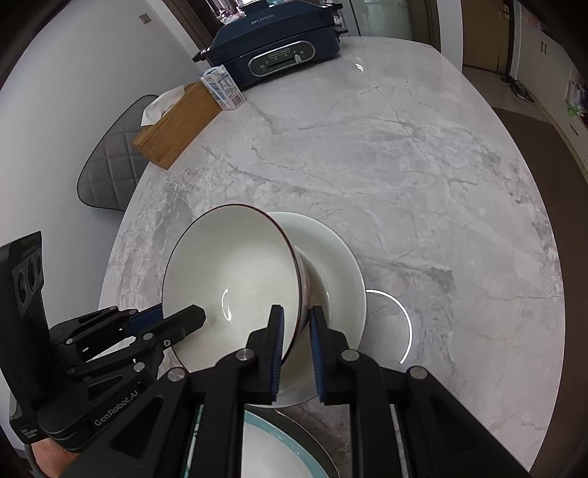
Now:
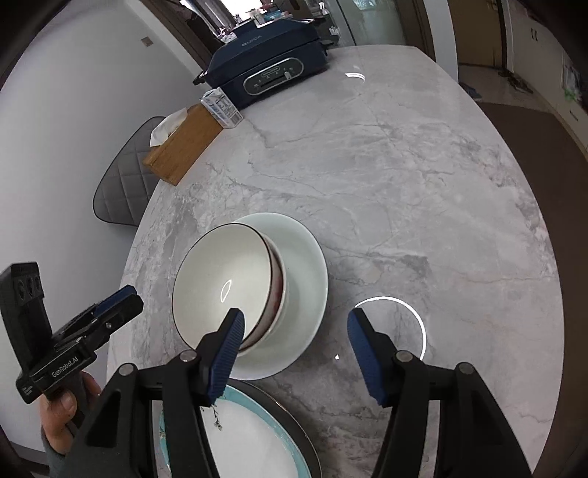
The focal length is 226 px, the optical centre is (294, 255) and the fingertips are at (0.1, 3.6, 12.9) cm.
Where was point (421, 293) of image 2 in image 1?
[446, 308]
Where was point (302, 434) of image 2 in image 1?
[319, 448]
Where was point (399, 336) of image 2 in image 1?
[422, 353]
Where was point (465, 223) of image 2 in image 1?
[487, 238]
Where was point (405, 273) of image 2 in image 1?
[431, 287]
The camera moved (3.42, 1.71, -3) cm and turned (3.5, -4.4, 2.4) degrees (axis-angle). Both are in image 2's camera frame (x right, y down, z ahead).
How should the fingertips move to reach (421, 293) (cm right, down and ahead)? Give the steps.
Same point in image 1: (446, 308)
Lens distortion: too large to triangulate
Estimated depth ~ 18.3 cm
Right of the camera ~ 11.8 cm
Down from the camera ~ 3.5 cm
From the fingertips = (right, down, depth) - fingertips = (11.8, 3.5, 18.3) - (0.1, 3.6, 12.9) = (11.7, -0.1, 5.4) cm
If I closed now, would that point be between the fingertips? no
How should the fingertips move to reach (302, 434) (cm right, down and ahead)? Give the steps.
Same point in image 1: (319, 448)
Lens distortion: too large to triangulate
Estimated depth ~ 14.6 cm
Right of the camera ~ 0.7 cm
Down from the camera ~ 15.2 cm
From the fingertips = (right, down, depth) - fingertips = (0.7, 15.2, 14.6) - (0.1, 3.6, 12.9) = (0.6, 11.6, 1.7) cm
If I closed now, would that point be between the fingertips? no
